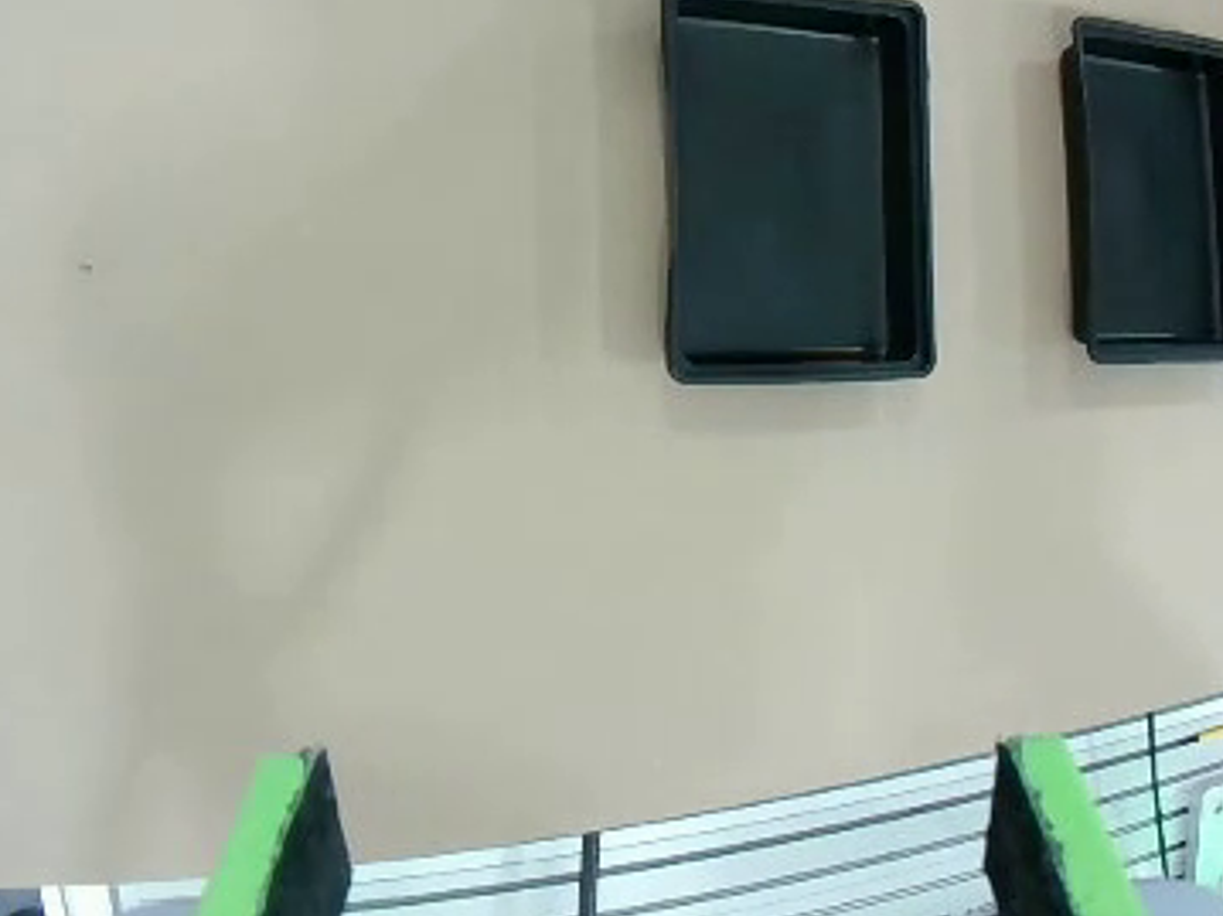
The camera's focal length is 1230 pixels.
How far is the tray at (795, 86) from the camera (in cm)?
62.0
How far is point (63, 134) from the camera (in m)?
0.477
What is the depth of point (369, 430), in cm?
52.7
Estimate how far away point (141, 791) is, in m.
0.492
